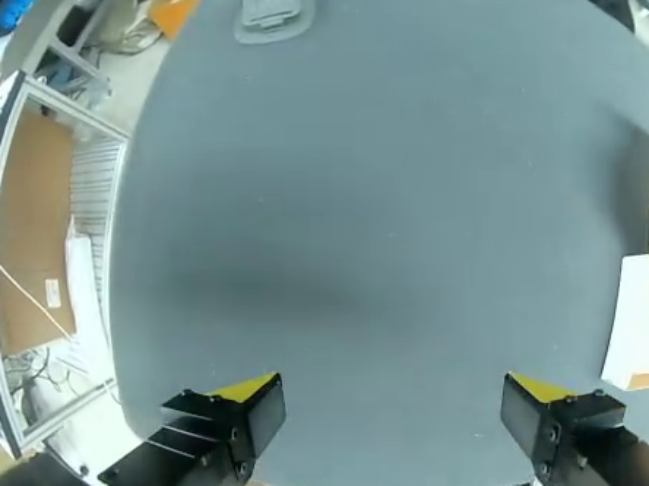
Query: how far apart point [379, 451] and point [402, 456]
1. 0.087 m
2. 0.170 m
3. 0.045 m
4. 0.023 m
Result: 4.
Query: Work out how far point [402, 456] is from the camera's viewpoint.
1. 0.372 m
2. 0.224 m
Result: 2.
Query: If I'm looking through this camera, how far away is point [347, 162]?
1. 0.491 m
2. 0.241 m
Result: 2.
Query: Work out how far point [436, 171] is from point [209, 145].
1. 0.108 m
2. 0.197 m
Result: 2.
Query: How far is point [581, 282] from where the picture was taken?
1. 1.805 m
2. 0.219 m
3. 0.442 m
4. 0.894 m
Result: 2.
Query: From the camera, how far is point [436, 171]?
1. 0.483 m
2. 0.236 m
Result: 2.
